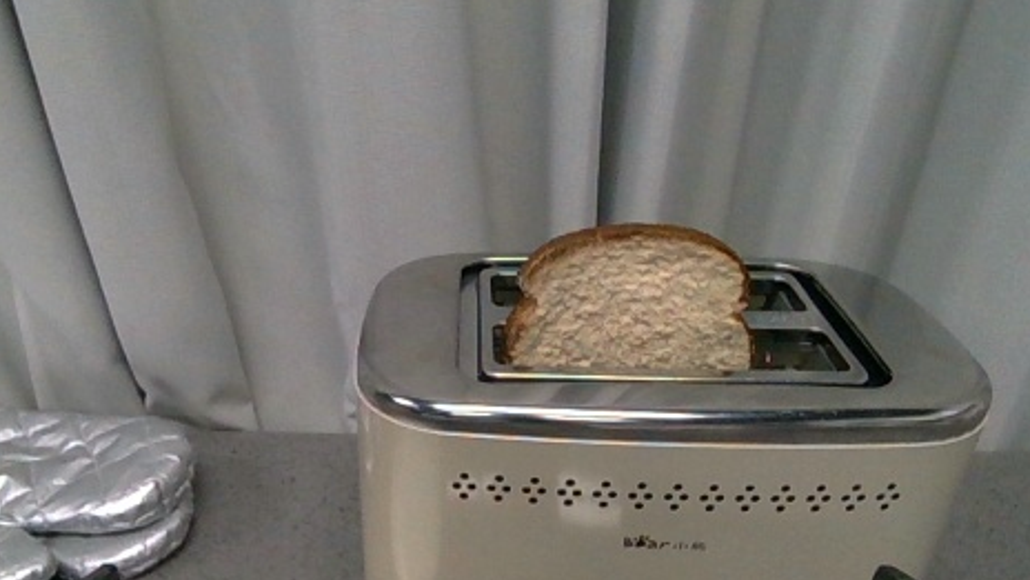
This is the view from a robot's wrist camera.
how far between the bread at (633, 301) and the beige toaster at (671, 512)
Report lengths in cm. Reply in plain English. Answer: roughly 8.2 centimeters
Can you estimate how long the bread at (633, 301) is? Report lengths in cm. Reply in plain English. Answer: Looks like 8.9 centimeters.
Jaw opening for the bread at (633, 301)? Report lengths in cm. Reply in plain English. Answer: Somewhere near 5.8 centimeters.
